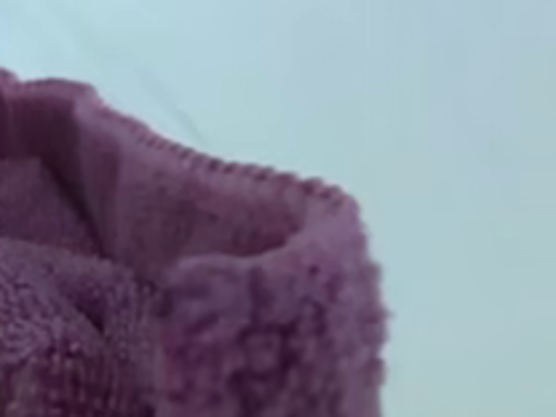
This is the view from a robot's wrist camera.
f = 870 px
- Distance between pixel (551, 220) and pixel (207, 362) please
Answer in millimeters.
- 253 millimeters
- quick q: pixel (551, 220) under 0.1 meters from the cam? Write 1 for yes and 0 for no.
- 0
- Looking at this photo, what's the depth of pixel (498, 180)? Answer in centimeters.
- 29.0 centimeters
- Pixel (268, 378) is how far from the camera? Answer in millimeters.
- 74 millimeters
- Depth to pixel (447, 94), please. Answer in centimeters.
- 26.7 centimeters
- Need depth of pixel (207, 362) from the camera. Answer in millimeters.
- 72 millimeters
